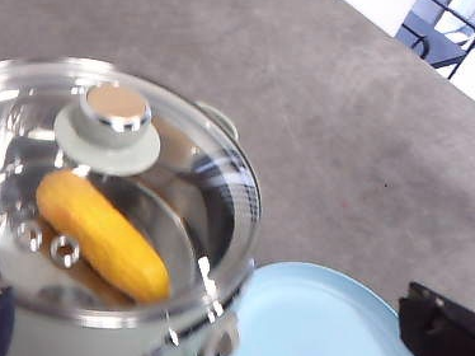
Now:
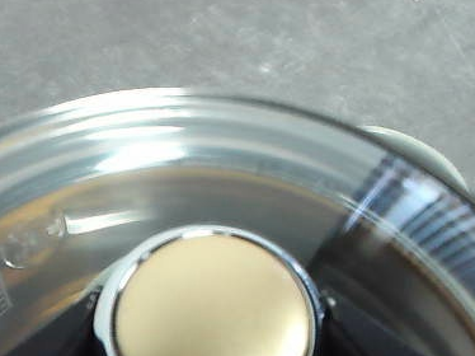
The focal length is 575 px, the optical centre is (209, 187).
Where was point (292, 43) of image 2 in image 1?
[180, 80]
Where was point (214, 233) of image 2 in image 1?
[121, 78]
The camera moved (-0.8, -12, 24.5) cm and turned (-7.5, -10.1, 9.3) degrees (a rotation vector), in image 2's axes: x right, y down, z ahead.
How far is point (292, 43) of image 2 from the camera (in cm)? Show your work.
In image 1: (180, 80)
Lens distortion: small
Corrected for the turn = (180, 80) rotated by (7.5, 10.1, -9.3) degrees = (258, -3)
Disparity in y = -3 - 43 = -46 px
Pixels from centre = -3 - 187 = -190 px
Depth = (focal length × move down - pixels from centre × move ahead) / disparity = (575 × (-12) - (-190) × 24.5) / (-46) = (-6900 - (-4655)) / (-46) = -2245 / (-46) = 48.8 cm
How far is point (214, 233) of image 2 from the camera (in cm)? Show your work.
In image 1: (121, 78)
Lens distortion: small
Corrected for the turn = (121, 78) rotated by (7.5, 10.1, -9.3) degrees = (199, 8)
Disparity in y = 8 - 233 = -225 px
Pixels from centre = 8 - 187 = -179 px
Depth = (focal length × move down - pixels from centre × move ahead) / disparity = (575 × (-12) - (-179) × 24.5) / (-225) = (-6900 - (-4385.5)) / (-225) = -2514.5 / (-225) = 11.2 cm
